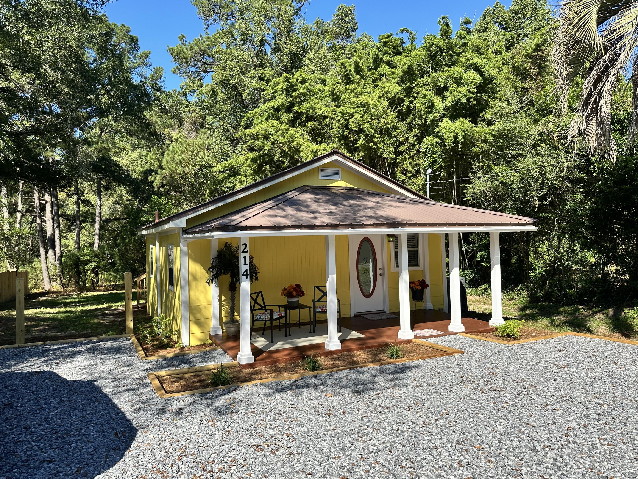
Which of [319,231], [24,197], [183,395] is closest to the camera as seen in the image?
[183,395]

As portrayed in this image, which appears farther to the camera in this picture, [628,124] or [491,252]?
[628,124]

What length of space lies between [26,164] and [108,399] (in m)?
10.4

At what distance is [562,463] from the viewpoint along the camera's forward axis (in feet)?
11.8

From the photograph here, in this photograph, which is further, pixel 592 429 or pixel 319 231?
pixel 319 231

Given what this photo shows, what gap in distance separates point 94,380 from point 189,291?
7.85 feet

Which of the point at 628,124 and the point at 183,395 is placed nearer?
the point at 183,395

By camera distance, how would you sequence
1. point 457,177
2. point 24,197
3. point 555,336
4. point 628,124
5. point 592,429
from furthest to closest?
1. point 24,197
2. point 457,177
3. point 628,124
4. point 555,336
5. point 592,429

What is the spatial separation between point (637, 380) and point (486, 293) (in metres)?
10.6

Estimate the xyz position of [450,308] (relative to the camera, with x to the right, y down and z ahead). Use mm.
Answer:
(3483, 1835, 10552)

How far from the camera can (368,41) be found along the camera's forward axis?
24.7 metres

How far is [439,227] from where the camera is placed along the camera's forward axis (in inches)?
311

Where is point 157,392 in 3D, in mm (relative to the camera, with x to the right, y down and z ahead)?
(-2271, 2155, 5586)

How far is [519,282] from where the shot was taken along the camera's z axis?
15.2 metres

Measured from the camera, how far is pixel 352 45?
26801 millimetres

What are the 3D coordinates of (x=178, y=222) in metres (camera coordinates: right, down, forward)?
(-2.69, -0.33, 7.57)

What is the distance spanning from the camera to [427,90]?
59.8 ft

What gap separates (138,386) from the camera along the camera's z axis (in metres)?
5.99

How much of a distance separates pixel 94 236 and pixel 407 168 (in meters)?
22.1

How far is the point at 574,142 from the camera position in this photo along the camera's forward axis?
11.7 meters

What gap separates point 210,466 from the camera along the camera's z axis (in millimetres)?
3702

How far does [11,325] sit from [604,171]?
17.7 metres

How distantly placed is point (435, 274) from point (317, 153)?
877 centimetres
